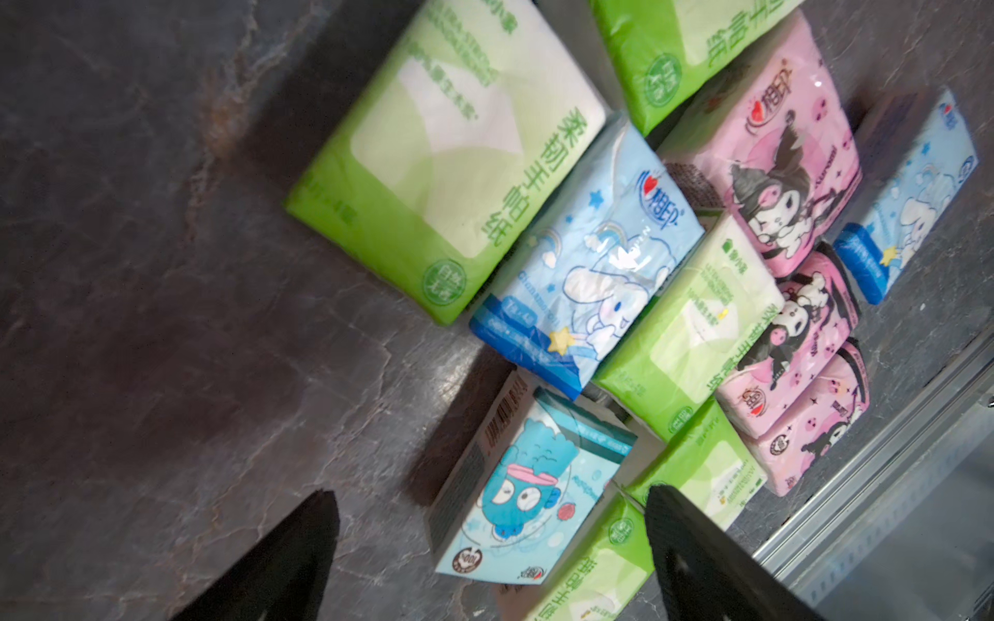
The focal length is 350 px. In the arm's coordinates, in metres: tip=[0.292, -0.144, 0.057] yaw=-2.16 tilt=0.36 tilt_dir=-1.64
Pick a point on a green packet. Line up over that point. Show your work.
Green packet: at (474, 119)
Going straight down, the gripper lands at: (455, 408)
Gap right in the picture ≈ 0.001 m
Gap up in the picture ≈ 0.092 m
Picture right, in the arm's axes = (cos(yaw), sin(yaw)) = (cos(-2.16), sin(-2.16)) = (-0.556, -0.831)
Picture up, in the arm's axes = (-sin(yaw), cos(yaw)) = (0.831, -0.556)
Move = gap right × picture right + gap up × picture up = 0.001 × (-0.556, -0.831) + 0.092 × (0.831, -0.556) = (0.076, -0.052) m
Goal = tip + move = (0.292, -0.144) + (0.076, -0.052) = (0.368, -0.196) m
Length of the move = √(0.076² + (-0.052)²) = 0.092 m
Already lined up (within 0.02 m)? 0.092 ≥ 0.02, so no
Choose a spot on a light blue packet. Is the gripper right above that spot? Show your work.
Light blue packet: at (616, 231)
Going straight down, the gripper lands at: (455, 408)
Gap right in the picture ≈ 0.045 m
Gap up in the picture ≈ 0.066 m
Picture right, in the arm's axes = (cos(yaw), sin(yaw)) = (cos(-2.16), sin(-2.16)) = (-0.556, -0.831)
Picture up, in the arm's axes = (-sin(yaw), cos(yaw)) = (0.831, -0.556)
Move = gap right × picture right + gap up × picture up = 0.045 × (-0.556, -0.831) + 0.066 × (0.831, -0.556) = (0.030, -0.074) m
Goal = tip + move = (0.292, -0.144) + (0.030, -0.074) = (0.322, -0.218) m
Length of the move = √(0.030² + (-0.074)²) = 0.080 m
Lined up (within 0.02 m)? 0.080 ≥ 0.02, so no
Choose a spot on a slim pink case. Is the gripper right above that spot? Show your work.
Slim pink case: at (833, 402)
Going straight down, the gripper lands at: (455, 408)
Gap right in the picture ≈ 0.186 m
Gap up in the picture ≈ -0.018 m
Picture right, in the arm's axes = (cos(yaw), sin(yaw)) = (cos(-2.16), sin(-2.16)) = (-0.556, -0.831)
Picture up, in the arm's axes = (-sin(yaw), cos(yaw)) = (0.831, -0.556)
Move = gap right × picture right + gap up × picture up = 0.186 × (-0.556, -0.831) + (-0.018) × (0.831, -0.556) = (-0.118, -0.145) m
Goal = tip + move = (0.292, -0.144) + (-0.118, -0.145) = (0.174, -0.289) m
Length of the move = √((-0.118)² + (-0.145)²) = 0.187 m
Lined up (within 0.02 m)? 0.187 ≥ 0.02, so no
